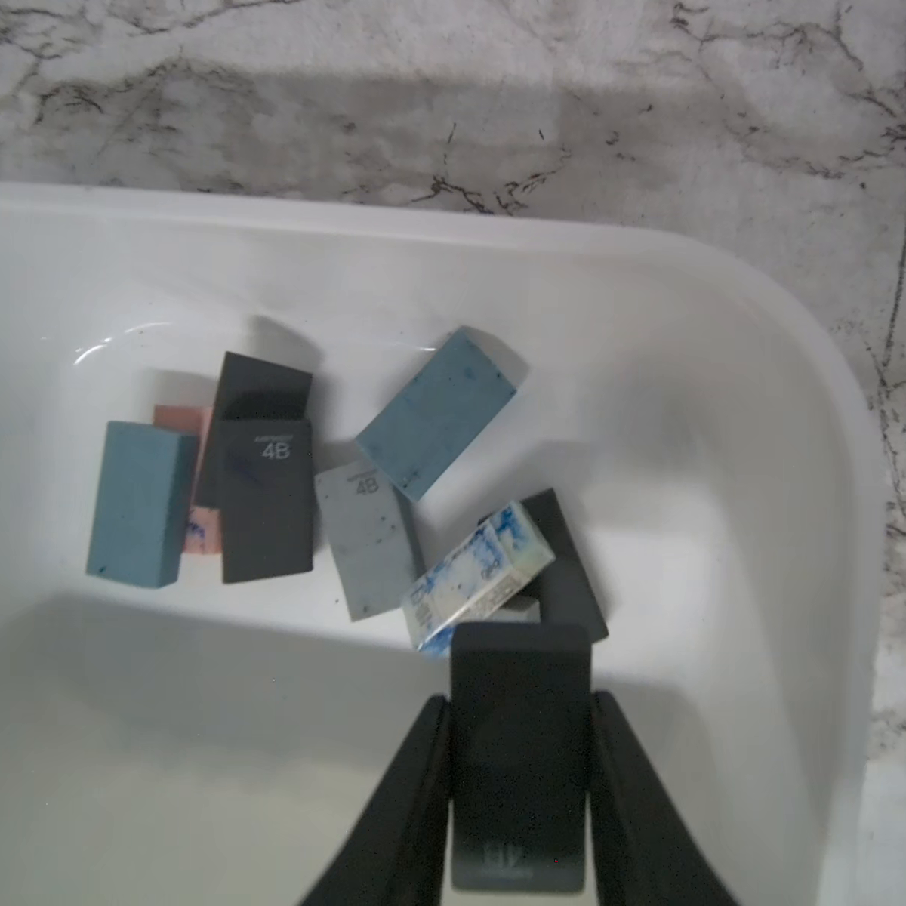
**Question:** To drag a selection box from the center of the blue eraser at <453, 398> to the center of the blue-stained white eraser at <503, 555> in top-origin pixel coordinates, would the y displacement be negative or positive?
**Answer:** positive

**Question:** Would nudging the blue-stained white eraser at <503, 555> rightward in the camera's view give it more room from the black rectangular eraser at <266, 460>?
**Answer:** yes

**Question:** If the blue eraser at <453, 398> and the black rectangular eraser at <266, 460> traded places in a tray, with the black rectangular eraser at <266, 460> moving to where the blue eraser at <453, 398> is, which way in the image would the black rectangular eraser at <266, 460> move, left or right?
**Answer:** right

